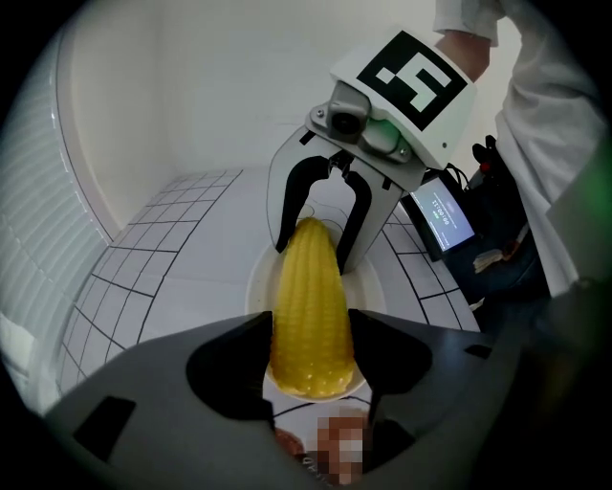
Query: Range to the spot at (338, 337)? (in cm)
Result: 7.1 cm.
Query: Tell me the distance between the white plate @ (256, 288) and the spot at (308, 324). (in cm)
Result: 7.2 cm.
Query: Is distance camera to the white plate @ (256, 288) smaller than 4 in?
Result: Nope.
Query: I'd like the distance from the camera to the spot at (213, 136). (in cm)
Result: 30.3 cm.
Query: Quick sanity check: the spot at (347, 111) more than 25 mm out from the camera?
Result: Yep.
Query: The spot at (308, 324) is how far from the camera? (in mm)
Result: 75 mm.
